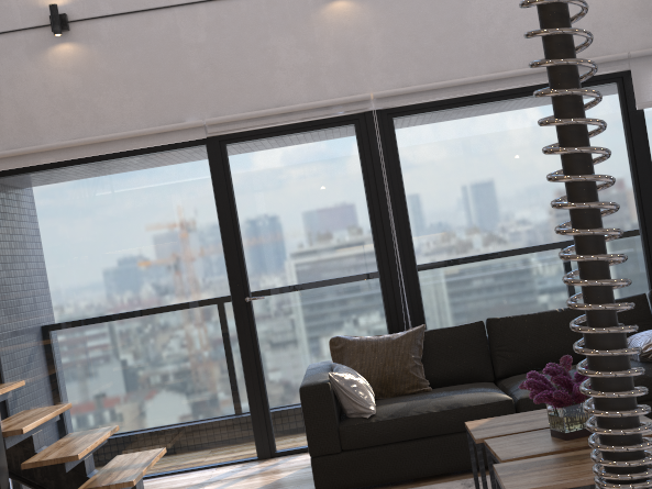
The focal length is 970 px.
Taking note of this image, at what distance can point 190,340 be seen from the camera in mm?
6159

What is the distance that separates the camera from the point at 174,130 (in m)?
6.07

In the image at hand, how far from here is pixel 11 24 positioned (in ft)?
20.1

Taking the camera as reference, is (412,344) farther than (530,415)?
Yes

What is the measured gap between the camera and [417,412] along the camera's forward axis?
485cm

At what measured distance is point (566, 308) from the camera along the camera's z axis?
5.59m

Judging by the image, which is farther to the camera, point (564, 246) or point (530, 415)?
point (564, 246)

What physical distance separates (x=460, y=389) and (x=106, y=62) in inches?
116

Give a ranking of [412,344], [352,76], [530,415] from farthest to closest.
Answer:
[352,76], [412,344], [530,415]

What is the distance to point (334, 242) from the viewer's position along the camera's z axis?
20.2 ft

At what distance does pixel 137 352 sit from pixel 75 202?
101 cm

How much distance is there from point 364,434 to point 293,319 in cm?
147

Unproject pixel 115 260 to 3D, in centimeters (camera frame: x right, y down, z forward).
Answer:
(-131, 10, 618)

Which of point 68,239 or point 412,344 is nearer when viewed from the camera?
point 412,344

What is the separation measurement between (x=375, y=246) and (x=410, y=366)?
1.02 meters

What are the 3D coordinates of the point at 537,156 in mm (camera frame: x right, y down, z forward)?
(1335, -556, 6112)

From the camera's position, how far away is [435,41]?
238 inches

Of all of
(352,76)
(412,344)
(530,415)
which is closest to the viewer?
(530,415)

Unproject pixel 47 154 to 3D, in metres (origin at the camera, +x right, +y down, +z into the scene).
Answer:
(-1.71, -0.55, 6.12)

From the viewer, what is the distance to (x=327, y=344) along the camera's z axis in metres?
6.15

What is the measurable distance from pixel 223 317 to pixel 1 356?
1404mm

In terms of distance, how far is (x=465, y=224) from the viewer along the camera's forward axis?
20.1 feet

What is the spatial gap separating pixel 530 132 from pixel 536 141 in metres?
0.07
